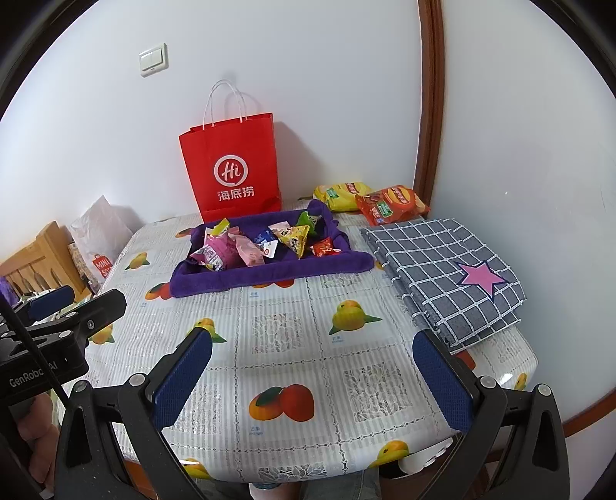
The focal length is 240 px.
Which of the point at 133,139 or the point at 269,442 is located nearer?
the point at 269,442

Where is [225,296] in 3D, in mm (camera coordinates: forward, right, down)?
(413, -161, 65)

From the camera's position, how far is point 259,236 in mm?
519

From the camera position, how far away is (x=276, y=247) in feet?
1.69

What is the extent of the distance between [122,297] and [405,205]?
0.62 m

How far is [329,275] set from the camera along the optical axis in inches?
17.59

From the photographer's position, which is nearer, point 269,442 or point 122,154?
point 269,442

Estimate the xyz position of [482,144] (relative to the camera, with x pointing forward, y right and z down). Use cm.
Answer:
(43.1, 43.4, -29.8)

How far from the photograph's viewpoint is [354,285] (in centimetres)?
42.5

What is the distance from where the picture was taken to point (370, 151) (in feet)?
2.20

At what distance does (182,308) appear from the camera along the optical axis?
1.277 feet

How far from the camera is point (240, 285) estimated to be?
0.43 metres

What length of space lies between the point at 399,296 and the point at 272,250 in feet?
0.84

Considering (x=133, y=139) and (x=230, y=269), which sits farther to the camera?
(x=133, y=139)

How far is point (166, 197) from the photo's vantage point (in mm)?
644

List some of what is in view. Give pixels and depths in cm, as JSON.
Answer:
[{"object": "folded checked cloth", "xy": [443, 277], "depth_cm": 38.4}]

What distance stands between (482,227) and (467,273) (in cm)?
22.7

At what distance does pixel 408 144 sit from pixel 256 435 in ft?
2.74
